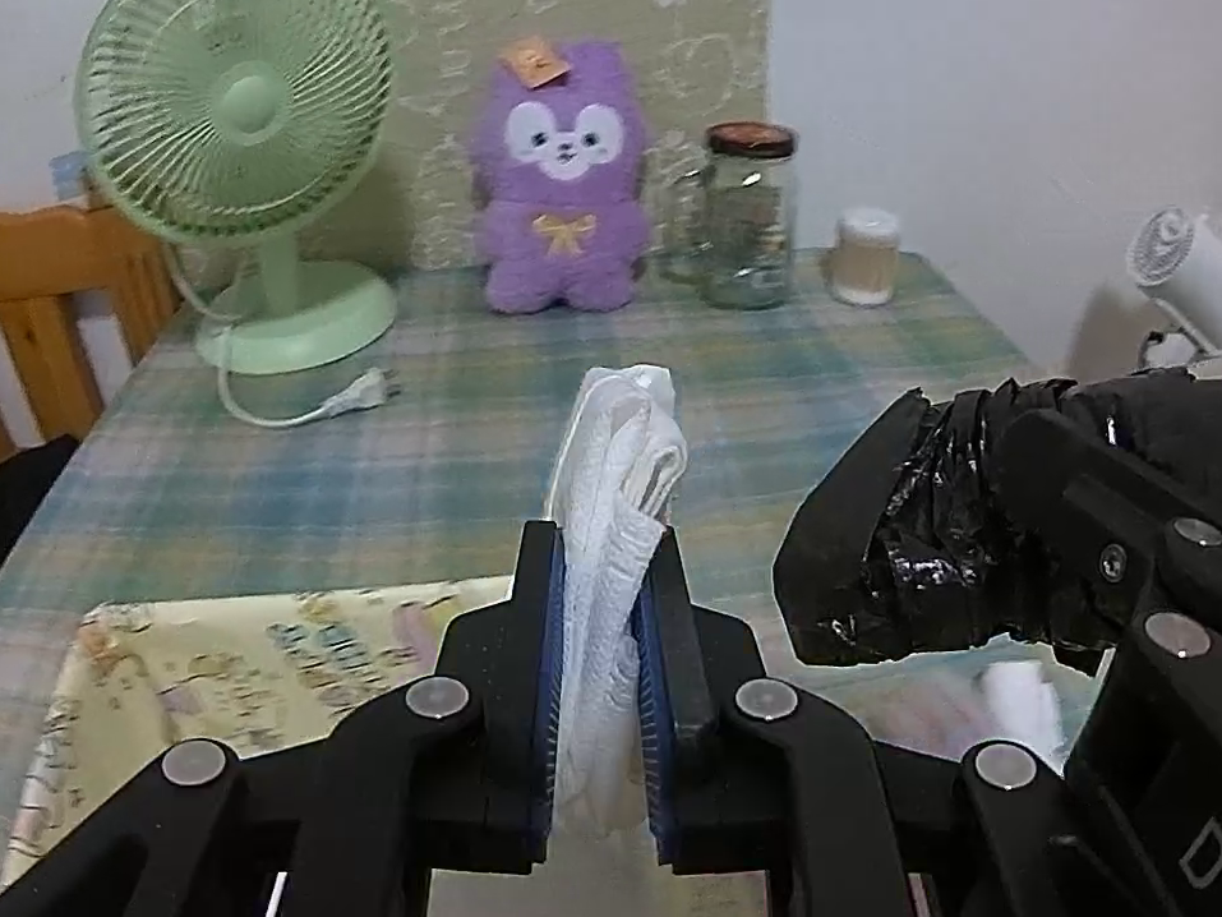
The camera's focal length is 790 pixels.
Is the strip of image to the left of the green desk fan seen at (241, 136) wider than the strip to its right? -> no
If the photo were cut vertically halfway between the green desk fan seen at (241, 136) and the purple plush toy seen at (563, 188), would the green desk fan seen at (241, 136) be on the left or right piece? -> left
